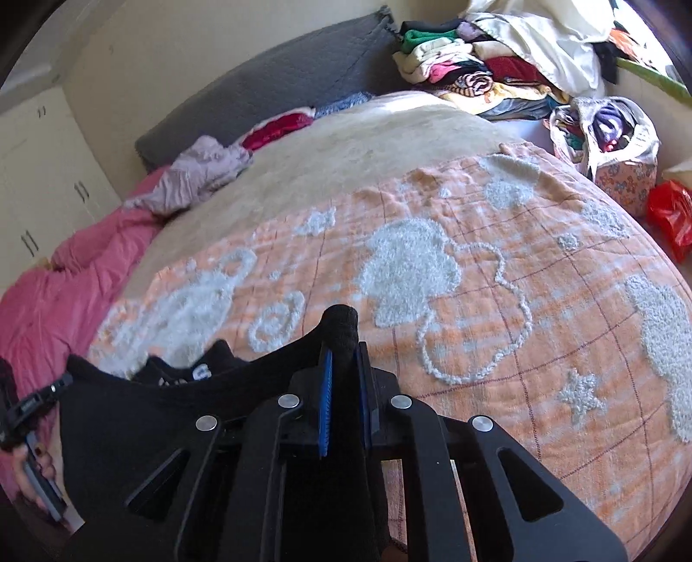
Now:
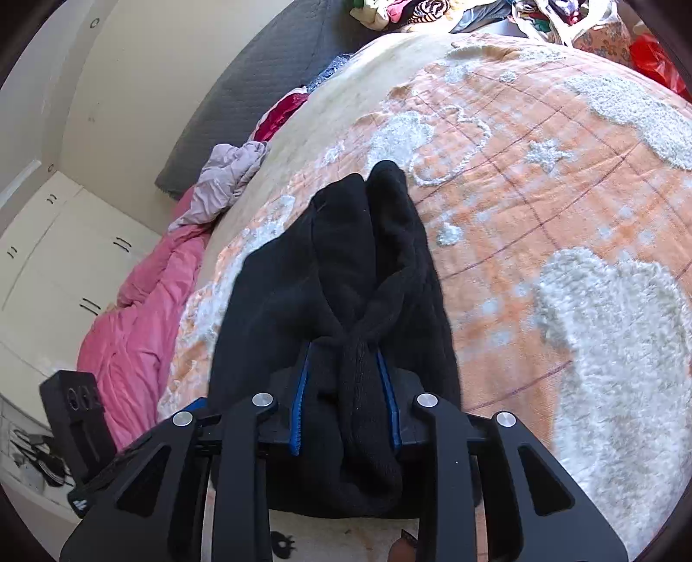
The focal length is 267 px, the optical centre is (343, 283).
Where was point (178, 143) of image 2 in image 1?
[172, 113]
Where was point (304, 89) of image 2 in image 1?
[312, 112]
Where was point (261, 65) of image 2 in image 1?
[284, 70]
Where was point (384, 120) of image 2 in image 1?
[396, 214]
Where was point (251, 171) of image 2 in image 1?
[225, 180]
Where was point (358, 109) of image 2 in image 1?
[365, 171]
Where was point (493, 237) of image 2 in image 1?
hidden
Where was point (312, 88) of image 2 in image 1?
[321, 115]
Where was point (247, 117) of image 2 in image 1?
[246, 115]
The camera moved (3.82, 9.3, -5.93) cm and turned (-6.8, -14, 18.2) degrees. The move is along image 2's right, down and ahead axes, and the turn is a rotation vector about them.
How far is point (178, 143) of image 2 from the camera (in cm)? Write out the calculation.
In image 1: (172, 113)
Lens distortion: too large to triangulate
Depth ≈ 165.2 cm
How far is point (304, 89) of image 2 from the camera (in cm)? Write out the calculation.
In image 1: (312, 112)
Lens distortion: too large to triangulate
Depth ≈ 128.3 cm
